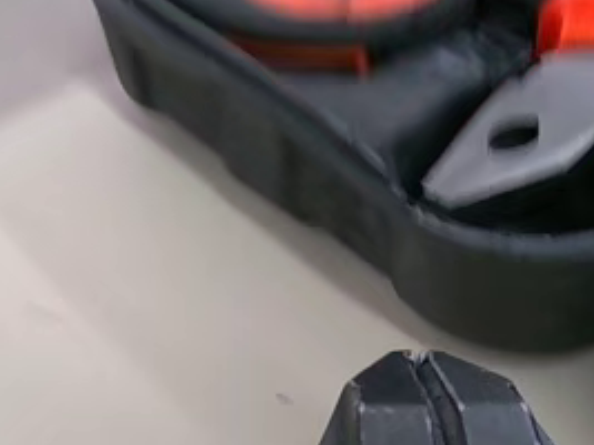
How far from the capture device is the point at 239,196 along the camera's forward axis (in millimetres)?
183

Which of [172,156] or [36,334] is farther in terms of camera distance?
[172,156]

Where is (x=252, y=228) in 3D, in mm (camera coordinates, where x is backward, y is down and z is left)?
(-175, 1, 9)

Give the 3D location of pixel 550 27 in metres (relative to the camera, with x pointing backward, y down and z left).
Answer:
(-0.181, -0.039, -0.051)

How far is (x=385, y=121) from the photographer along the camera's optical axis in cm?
15.9

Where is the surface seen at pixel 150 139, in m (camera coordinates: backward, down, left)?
(-0.200, -0.018, 0.032)

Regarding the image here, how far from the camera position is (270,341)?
0.15 metres

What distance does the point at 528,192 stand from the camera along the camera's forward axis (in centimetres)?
14.7

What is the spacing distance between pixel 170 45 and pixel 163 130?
3.2 centimetres

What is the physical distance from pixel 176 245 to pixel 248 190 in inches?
0.83

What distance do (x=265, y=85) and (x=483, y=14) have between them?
57mm

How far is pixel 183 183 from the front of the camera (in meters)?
0.19

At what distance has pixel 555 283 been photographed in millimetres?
133

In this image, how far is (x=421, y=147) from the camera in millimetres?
157

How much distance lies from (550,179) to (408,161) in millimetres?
24

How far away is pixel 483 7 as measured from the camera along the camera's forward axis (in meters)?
0.20

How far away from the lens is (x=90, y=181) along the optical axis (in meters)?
0.19

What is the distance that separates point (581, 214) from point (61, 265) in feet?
0.32

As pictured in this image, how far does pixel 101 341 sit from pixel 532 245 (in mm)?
75
